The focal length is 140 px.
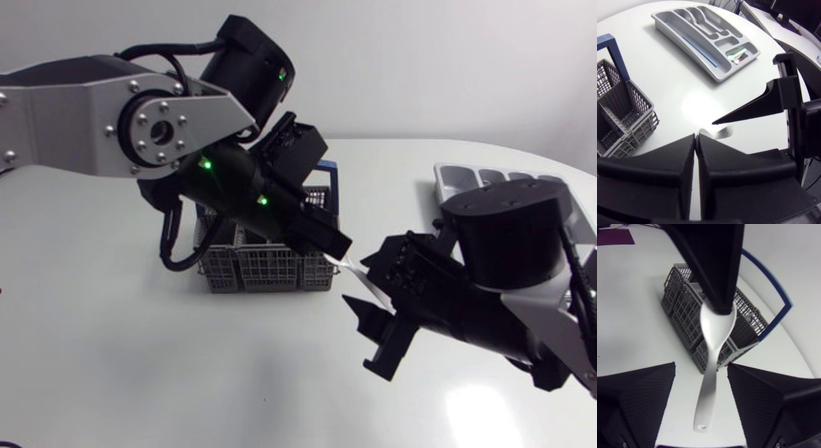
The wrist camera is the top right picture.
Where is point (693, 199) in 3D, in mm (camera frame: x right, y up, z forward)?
(-27, -182, 252)

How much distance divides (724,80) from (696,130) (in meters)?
0.186

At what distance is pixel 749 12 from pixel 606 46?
3.854 ft

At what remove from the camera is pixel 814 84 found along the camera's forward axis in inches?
66.31

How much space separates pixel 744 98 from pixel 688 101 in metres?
0.169

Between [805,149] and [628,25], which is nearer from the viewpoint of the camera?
[805,149]

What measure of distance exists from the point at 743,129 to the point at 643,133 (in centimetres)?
24.7

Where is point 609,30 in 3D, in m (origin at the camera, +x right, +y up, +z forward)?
(-0.378, 0.310, 0.371)

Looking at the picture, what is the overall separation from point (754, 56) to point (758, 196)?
519mm

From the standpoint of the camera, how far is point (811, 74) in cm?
161.3

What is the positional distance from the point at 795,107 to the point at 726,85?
0.305 metres

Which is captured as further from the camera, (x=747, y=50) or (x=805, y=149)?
(x=747, y=50)

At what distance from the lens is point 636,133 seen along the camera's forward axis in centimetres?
18.7

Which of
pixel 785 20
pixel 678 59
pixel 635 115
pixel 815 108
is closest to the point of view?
pixel 815 108

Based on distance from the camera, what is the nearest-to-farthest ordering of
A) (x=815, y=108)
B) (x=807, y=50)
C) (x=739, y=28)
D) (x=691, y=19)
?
(x=815, y=108) < (x=691, y=19) < (x=739, y=28) < (x=807, y=50)

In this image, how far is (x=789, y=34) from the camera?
2.951 feet

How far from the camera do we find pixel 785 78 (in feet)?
0.362

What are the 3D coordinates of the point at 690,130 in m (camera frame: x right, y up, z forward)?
(-0.043, -0.042, 0.317)

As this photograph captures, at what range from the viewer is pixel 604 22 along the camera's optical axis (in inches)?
14.98

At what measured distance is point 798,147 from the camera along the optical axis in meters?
0.119

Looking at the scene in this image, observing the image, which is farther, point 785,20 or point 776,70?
point 785,20

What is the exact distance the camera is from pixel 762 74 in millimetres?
492

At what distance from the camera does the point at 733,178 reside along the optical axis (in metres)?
0.040
